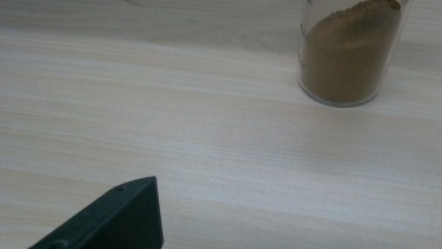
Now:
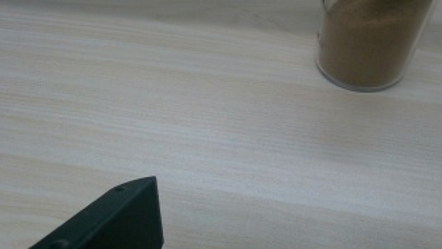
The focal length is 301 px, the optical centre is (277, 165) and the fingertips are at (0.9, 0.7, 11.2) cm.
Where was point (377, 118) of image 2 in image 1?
[354, 131]
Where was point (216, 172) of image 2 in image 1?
[204, 183]
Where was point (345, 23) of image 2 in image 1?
[321, 46]
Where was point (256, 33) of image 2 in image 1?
[243, 54]
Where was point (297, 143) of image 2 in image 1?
[280, 155]
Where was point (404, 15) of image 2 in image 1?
[373, 39]
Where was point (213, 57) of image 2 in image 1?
[203, 76]
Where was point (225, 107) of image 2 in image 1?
[214, 123]
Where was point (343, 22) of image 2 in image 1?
[319, 45]
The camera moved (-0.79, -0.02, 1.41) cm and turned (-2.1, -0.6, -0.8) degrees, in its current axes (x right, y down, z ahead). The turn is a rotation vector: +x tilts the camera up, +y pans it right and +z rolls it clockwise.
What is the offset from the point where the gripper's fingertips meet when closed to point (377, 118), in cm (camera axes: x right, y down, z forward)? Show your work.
Match in image 1: (354, 131)
Lens distortion: small
Without the rotation = (354, 131) rotated by (2.1, 0.6, 0.8) degrees = (358, 121)
Shift in x = 358 - 377 = -19 px
Pixels from centre = 358 - 277 = 81 px
Depth = (focal length * move right - pixels from centre * move ahead) / shift = (301 * (-0.79) - 81 * 1.41) / (-19) = (-237.79 - 114.21) / (-19) = -352 / (-19) = 18.5 cm
Right of the camera = (x - centre x) * depth / focal length = (377 - 277) * 18.5 / 301 = 6.1 cm
Down from the camera = (y - centre y) * depth / focal length = (118 - 165) * 18.5 / 301 = -2.9 cm
From the fingertips = (right, down, depth) - fingertips = (6.1, -2.9, 18.5) - (0.9, 0.7, 11.2) = (5.2, -3.6, 7.3) cm
Would closing now pinch that exact spot? no
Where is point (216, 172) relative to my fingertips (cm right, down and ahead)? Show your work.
Match in image 1: (204, 183)
Lens distortion: small
Without the rotation = (204, 183) rotated by (2.1, 0.6, 0.8) degrees = (207, 171)
Shift in x = 207 - 216 = -9 px, too small to triangulate
Estimated depth ≈ 16.3 cm
Right of the camera = (x - centre x) * depth / focal length = (216 - 277) * 16.3 / 301 = -3.3 cm
Down from the camera = (y - centre y) * depth / focal length = (172 - 165) * 16.3 / 301 = 0.4 cm
From the fingertips = (right, down, depth) - fingertips = (-3.3, 0.4, 16.3) - (0.9, 0.7, 11.2) = (-4.2, -0.3, 5.1) cm
Would closing now pinch that exact spot? no
